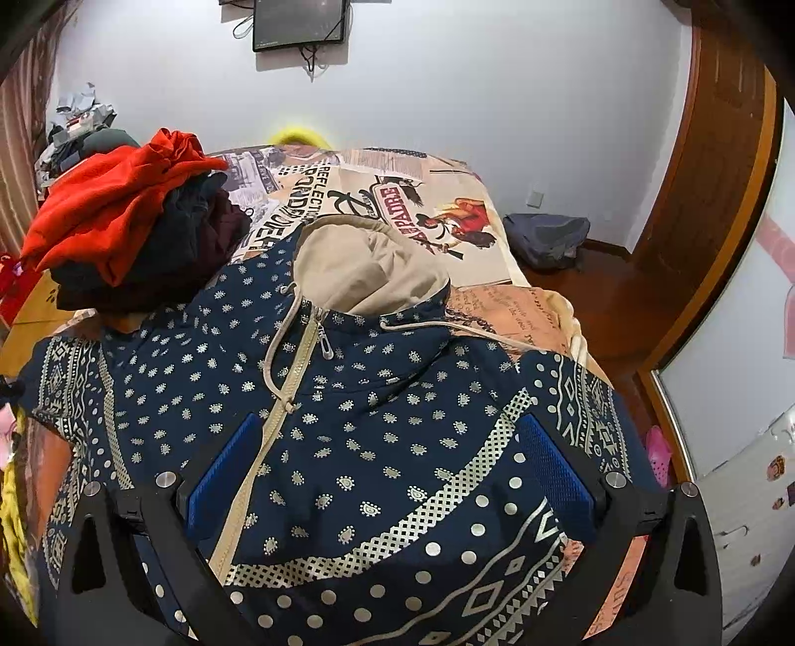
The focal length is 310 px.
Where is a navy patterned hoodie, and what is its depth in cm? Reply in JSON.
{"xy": [377, 433], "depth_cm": 21.6}
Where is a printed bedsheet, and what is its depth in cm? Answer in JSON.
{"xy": [397, 199], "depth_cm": 58.2}
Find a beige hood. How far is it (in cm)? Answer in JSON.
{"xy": [362, 264], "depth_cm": 31.1}
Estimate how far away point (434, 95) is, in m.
1.06
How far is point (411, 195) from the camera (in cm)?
59.4
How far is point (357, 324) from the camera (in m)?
0.30
